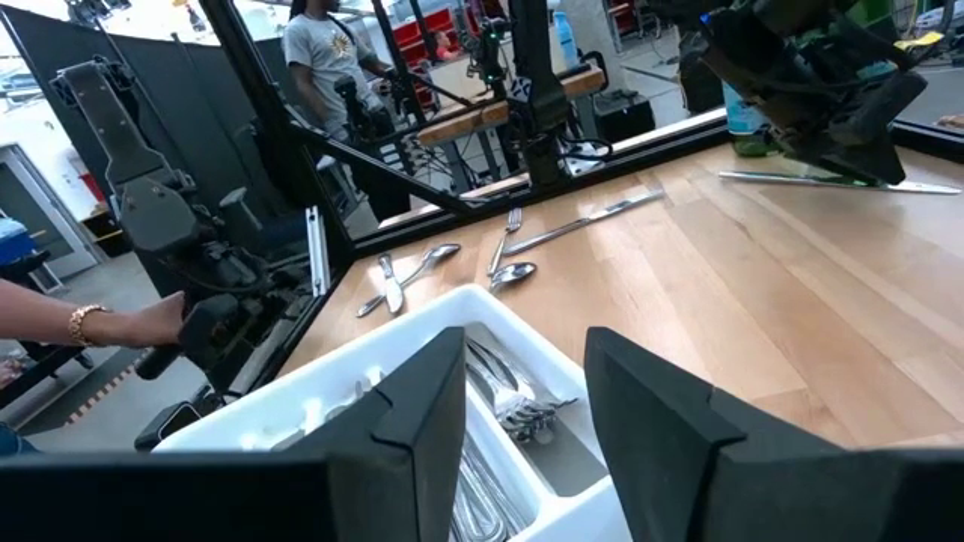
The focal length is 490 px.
- to get to the white divided tray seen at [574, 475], which way does the gripper go and how far on each axis
(in mm)
= right by 45; down by 160; forward by 133
